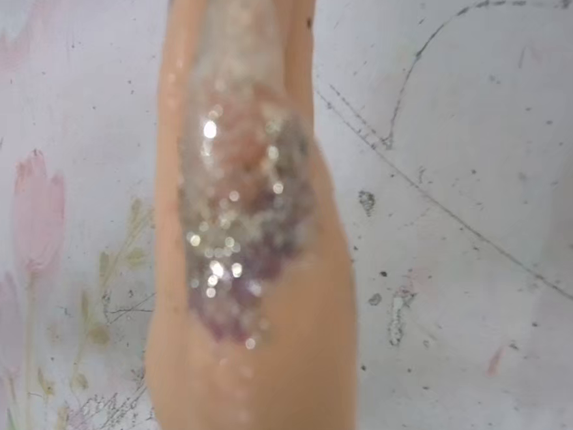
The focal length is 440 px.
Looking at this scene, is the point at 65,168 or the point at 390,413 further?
the point at 65,168

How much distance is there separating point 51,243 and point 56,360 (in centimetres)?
9.9

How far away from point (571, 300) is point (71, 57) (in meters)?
0.372

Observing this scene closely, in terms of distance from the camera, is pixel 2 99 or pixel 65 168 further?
pixel 2 99

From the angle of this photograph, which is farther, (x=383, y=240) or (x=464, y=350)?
(x=383, y=240)

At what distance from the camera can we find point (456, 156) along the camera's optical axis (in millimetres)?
175

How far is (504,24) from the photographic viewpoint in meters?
0.166

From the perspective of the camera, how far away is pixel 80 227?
0.351 metres

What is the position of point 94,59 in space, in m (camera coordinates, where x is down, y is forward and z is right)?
(-0.110, 0.337, -0.147)

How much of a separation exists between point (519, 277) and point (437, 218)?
1.39 inches

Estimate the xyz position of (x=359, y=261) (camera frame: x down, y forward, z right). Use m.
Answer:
(0.020, 0.199, 0.032)

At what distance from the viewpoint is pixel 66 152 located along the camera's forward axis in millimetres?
365

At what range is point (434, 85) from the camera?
0.181 metres

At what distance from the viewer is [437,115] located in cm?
18.0

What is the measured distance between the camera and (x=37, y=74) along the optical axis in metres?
0.398

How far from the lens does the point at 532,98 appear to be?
0.160 metres

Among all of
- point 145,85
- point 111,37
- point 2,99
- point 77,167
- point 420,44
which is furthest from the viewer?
point 2,99

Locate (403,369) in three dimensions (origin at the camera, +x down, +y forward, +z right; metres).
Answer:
(0.062, 0.185, 0.050)

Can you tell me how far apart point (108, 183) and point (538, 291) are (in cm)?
28.2

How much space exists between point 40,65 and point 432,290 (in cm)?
38.5

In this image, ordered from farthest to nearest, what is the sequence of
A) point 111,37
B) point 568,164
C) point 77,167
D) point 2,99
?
point 2,99
point 77,167
point 111,37
point 568,164

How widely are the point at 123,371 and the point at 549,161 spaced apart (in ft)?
0.955

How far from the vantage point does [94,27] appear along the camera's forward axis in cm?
33.7
